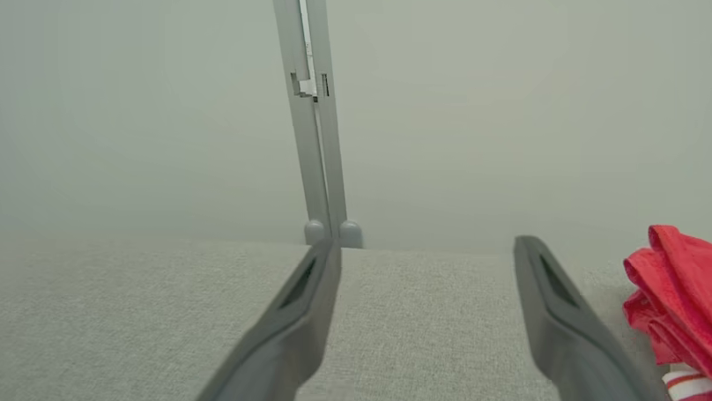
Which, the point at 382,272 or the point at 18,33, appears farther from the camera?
the point at 18,33

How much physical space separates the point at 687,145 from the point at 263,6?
0.699m

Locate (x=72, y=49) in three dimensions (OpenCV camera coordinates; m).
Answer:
(-0.480, -0.256, 0.798)

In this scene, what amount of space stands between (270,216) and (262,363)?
79.0 cm

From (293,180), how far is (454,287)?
485 millimetres

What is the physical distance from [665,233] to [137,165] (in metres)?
0.861

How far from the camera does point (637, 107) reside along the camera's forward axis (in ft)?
2.043

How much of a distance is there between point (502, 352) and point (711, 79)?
1.914 ft

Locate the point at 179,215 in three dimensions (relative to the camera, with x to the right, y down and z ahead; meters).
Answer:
(-0.342, 0.031, 0.894)

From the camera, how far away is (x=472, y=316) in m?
0.340

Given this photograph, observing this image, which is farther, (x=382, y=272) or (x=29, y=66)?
(x=29, y=66)

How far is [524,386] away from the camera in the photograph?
0.880 ft

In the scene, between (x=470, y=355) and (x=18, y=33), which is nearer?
(x=470, y=355)

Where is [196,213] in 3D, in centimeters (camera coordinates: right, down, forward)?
(-30.7, 2.7, 88.4)

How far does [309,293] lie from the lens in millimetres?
94

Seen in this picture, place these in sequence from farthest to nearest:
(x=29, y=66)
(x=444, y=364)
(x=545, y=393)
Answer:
(x=29, y=66) > (x=444, y=364) > (x=545, y=393)

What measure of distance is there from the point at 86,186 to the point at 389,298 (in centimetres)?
77.7

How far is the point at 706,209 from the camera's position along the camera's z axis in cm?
65.5

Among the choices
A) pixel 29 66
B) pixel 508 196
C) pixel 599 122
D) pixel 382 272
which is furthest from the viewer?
pixel 29 66

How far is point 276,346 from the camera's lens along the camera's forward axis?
0.081 m

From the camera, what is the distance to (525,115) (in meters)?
0.665

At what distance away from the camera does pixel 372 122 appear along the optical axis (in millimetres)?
730

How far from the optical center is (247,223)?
871 mm
